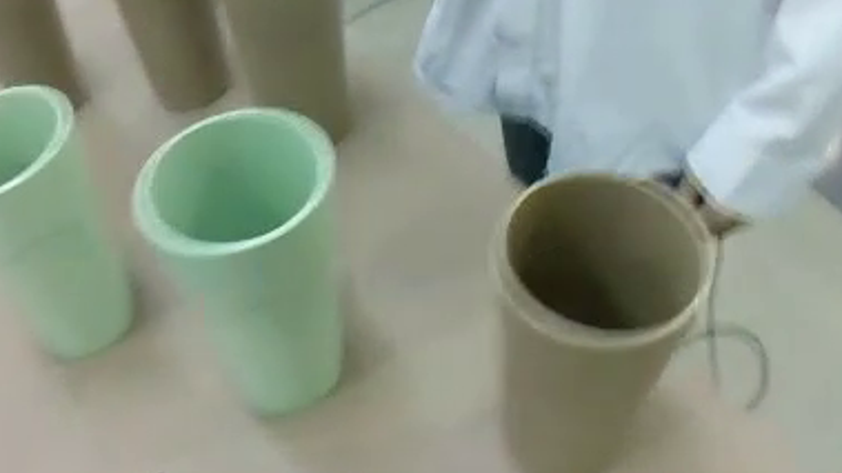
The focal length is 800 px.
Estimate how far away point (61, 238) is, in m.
0.42
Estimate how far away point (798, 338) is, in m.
1.43
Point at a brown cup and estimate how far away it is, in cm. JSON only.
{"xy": [34, 34], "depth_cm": 59.6}
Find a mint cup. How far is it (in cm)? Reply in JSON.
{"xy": [232, 198], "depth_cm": 41.8}
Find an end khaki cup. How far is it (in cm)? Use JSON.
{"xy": [603, 265], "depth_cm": 35.3}
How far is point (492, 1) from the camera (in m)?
0.66
